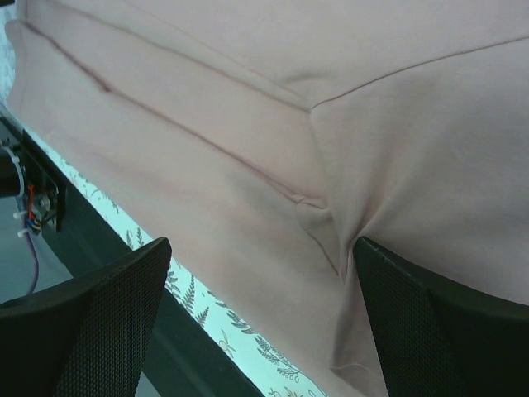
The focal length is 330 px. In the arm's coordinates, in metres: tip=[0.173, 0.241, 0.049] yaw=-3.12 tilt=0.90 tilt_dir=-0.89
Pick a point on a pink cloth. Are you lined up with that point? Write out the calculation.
Pink cloth: pixel (267, 132)
Spot straight below the gripper: (301, 227)
Error right in the image ≈ -0.023 m
Error up in the image ≈ 0.050 m
Image right, in the arm's axes = (cos(yaw), sin(yaw)) = (cos(-3.12), sin(-3.12)) = (-1.000, -0.022)
Image up, in the arm's axes = (-sin(yaw), cos(yaw)) = (0.022, -1.000)
Move = error right · image right + error up · image up = -0.023 · (-1.000, -0.022) + 0.050 · (0.022, -1.000) = (0.024, -0.049) m
Goal = tip + move = (0.173, 0.241) + (0.024, -0.049) = (0.197, 0.192) m
Distance to move = √(0.024² + (-0.049)²) = 0.055 m
Lined up (within 0.02 m)? 0.055 ≥ 0.02, so no
